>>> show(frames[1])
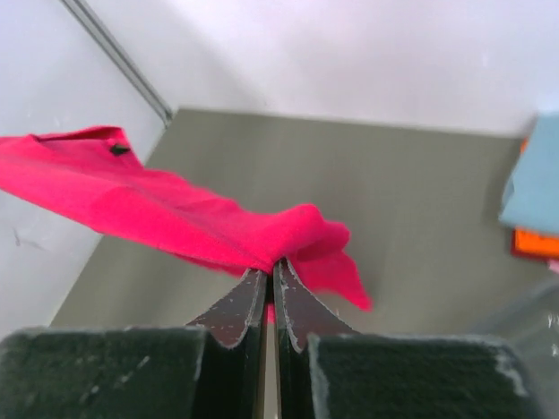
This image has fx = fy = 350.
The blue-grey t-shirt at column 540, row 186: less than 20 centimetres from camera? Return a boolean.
false
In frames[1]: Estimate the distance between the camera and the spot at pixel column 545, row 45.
47.8 centimetres
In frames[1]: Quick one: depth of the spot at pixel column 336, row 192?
69.3 centimetres
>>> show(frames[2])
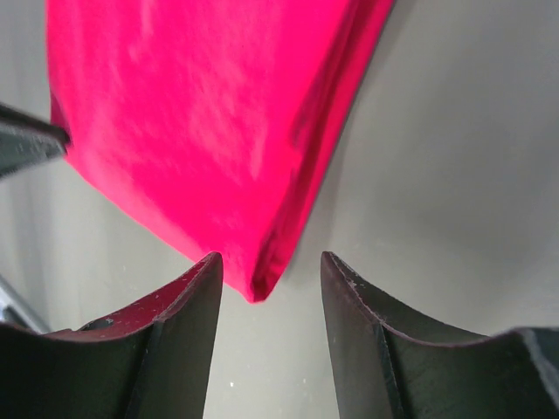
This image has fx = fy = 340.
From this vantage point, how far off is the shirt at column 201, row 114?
18.3 centimetres
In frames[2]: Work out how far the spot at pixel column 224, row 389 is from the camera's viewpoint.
29.3 centimetres
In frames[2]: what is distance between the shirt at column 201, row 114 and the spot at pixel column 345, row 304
13.1 centimetres
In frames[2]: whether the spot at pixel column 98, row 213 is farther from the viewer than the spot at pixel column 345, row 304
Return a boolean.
true
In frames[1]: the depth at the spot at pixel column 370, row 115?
72.5 centimetres
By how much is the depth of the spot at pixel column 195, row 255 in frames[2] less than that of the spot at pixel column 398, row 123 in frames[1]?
50.8 centimetres
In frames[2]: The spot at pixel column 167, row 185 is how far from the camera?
20.7 centimetres
